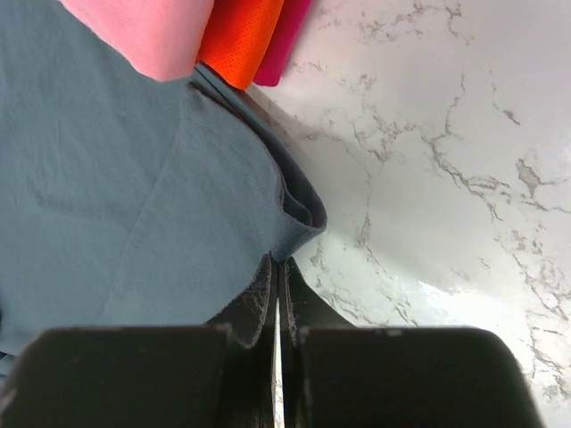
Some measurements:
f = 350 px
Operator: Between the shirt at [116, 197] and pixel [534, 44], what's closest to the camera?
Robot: pixel [534, 44]
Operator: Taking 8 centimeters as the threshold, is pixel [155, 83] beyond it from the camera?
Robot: Yep
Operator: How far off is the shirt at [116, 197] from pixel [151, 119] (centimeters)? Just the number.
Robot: 7.5
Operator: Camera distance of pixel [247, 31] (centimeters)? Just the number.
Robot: 11.9
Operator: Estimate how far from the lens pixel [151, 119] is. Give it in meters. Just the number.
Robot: 0.217
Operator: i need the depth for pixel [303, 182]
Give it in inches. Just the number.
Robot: 6.3
